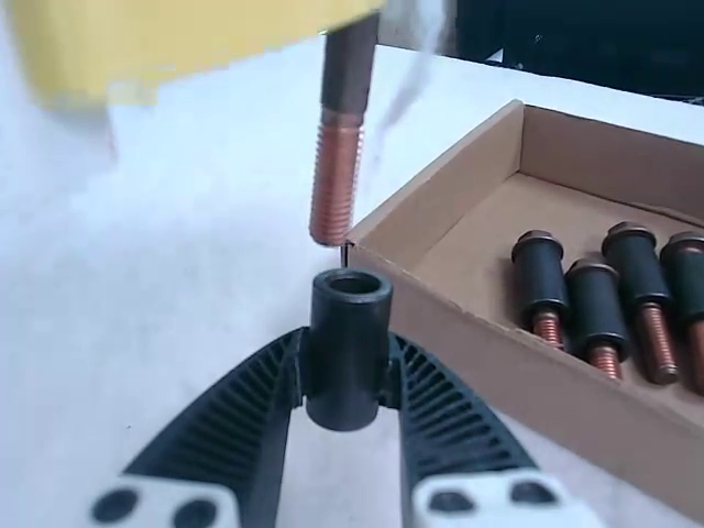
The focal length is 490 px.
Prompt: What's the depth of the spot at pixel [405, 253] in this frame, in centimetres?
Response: 23 centimetres.

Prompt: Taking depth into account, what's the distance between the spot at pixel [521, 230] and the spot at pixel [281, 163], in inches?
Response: 6 inches.

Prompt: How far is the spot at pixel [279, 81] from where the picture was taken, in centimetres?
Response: 41 centimetres.

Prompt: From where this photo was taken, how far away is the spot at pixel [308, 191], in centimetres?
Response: 30 centimetres.

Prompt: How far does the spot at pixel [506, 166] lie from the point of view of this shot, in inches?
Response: 11 inches.

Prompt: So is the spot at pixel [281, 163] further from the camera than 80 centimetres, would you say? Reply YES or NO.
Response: NO.

